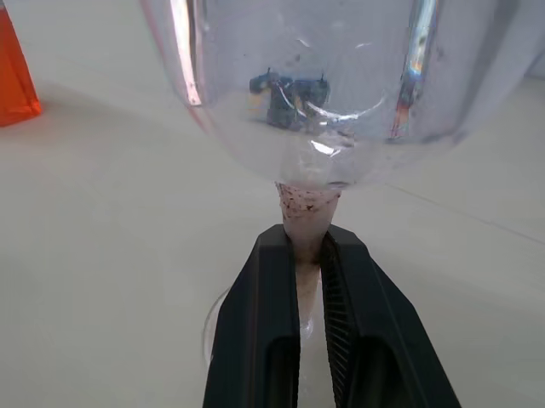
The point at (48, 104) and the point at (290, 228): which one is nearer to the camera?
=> point at (290, 228)
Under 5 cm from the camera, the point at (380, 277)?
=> no
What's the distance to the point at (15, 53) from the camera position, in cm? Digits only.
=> 23.3
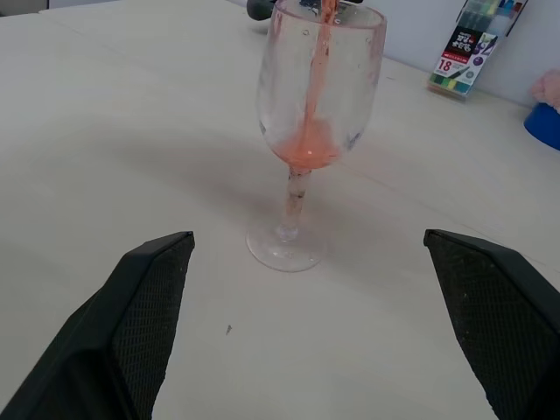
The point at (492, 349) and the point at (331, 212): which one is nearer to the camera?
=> point at (492, 349)
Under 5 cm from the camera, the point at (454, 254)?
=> no
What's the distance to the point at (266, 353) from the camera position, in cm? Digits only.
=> 20.9
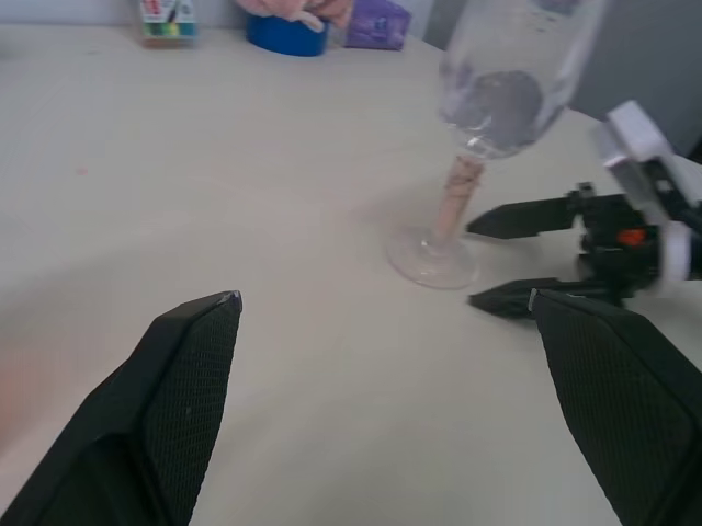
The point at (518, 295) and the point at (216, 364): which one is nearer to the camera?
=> point at (216, 364)
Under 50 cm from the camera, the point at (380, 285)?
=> yes
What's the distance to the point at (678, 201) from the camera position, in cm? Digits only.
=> 22.0
